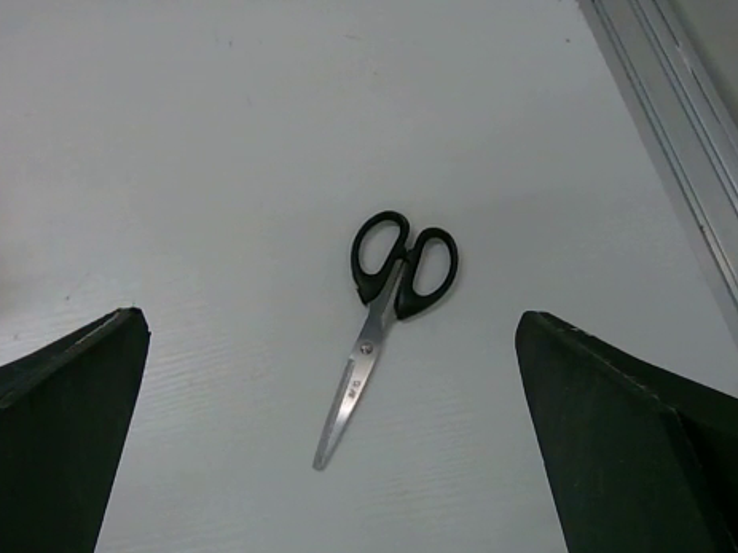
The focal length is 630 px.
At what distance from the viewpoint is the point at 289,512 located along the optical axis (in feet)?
1.096

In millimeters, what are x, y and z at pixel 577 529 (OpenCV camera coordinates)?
(38, 46, 119)

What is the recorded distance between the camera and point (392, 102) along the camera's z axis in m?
0.430

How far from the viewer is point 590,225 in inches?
16.02

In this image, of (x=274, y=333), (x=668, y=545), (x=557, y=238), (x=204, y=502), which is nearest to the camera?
(x=668, y=545)

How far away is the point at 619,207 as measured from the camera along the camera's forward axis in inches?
16.22

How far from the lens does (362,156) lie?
0.413 metres

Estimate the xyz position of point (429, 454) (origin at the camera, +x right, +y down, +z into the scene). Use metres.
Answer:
(0.032, 0.096, 0.350)

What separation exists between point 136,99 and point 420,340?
0.828 ft

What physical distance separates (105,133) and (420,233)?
0.220 m

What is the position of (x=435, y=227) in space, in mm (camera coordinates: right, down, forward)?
(42, -31, 399)

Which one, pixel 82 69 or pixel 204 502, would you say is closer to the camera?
pixel 204 502

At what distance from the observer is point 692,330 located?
0.382 m

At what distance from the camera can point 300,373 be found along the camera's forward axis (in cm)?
36.0

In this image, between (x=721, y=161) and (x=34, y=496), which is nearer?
(x=34, y=496)

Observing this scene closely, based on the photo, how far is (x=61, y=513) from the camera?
10.5 cm

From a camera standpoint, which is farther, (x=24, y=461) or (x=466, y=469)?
(x=466, y=469)

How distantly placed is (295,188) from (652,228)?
0.751 ft

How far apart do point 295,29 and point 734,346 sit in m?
0.353

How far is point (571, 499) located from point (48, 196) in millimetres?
373

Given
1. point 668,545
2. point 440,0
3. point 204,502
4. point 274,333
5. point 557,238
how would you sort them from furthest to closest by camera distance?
1. point 440,0
2. point 557,238
3. point 274,333
4. point 204,502
5. point 668,545

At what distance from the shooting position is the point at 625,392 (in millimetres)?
98

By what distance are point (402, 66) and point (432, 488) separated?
11.05 inches
